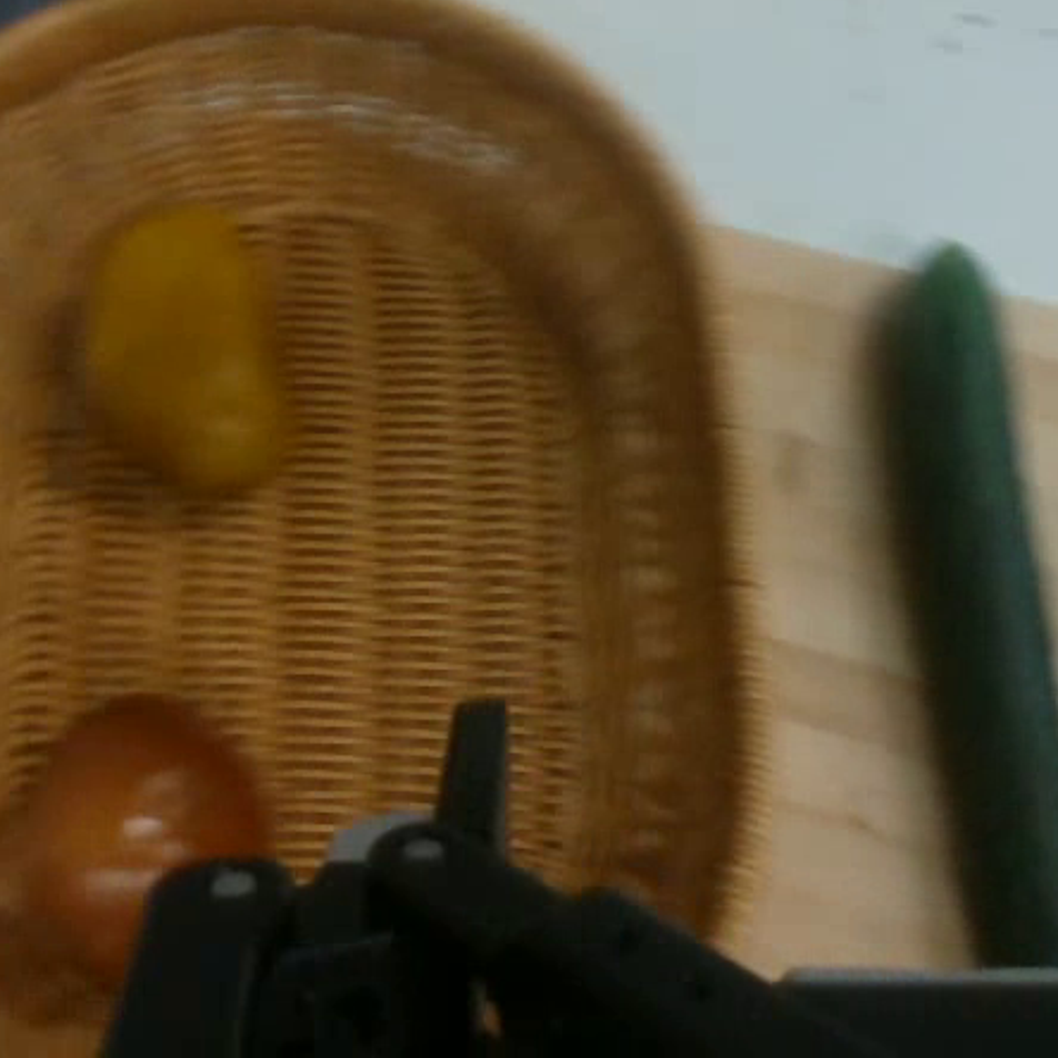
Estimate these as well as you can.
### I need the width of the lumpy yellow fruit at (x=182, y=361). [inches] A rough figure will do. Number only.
2

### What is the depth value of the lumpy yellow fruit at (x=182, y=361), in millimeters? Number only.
413

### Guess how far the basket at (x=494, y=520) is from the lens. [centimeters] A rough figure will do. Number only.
46

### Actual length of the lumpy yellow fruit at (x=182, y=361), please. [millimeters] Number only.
86

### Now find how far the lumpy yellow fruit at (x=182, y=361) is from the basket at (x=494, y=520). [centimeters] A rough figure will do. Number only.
11

